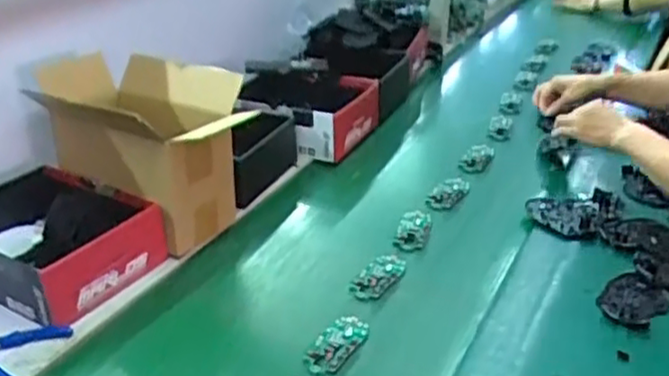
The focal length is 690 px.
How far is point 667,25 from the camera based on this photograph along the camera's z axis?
76.23 inches

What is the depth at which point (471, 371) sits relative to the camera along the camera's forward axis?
768 mm

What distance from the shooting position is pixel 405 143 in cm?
119.9

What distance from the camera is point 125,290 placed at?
2.740 ft

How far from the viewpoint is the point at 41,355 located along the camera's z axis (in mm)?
745

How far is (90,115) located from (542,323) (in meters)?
0.59

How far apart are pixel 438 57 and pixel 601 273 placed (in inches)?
20.15

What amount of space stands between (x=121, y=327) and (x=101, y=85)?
33.2 cm

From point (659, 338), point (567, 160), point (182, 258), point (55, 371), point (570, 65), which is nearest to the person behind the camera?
point (55, 371)

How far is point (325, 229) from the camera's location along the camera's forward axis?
97.2cm

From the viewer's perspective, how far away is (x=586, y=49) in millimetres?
1497

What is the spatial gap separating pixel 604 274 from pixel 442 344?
23.4cm

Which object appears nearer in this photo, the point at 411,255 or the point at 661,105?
the point at 411,255

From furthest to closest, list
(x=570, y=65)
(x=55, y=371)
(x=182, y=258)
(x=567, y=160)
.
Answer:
(x=570, y=65) > (x=567, y=160) > (x=182, y=258) > (x=55, y=371)

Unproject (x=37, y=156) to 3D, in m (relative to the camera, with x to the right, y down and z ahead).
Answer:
(-0.393, -0.041, 0.918)

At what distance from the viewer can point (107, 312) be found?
0.80 metres

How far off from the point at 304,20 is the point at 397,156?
0.31m

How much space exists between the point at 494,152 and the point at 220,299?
1.856 feet

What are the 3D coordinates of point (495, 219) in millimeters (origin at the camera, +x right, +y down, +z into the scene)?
(241, 47, 1043)

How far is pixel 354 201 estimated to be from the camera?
103.3cm

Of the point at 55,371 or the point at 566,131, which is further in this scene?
the point at 566,131

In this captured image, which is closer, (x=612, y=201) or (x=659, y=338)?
(x=659, y=338)

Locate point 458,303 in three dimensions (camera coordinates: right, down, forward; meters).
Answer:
(0.158, 0.148, 0.888)
